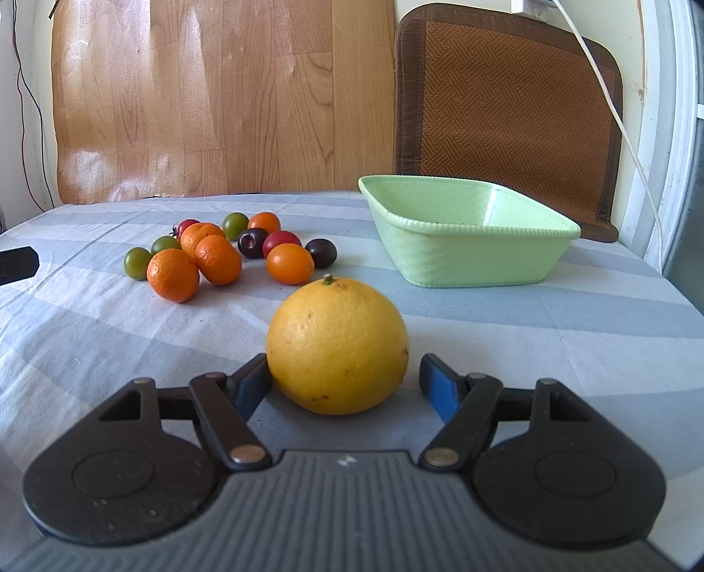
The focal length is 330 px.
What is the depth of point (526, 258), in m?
0.22
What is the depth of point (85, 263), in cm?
27.3
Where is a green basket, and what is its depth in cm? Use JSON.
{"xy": [448, 233], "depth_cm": 19.7}
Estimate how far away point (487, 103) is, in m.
0.38
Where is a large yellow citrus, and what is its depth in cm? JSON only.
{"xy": [335, 338], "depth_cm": 10.8}
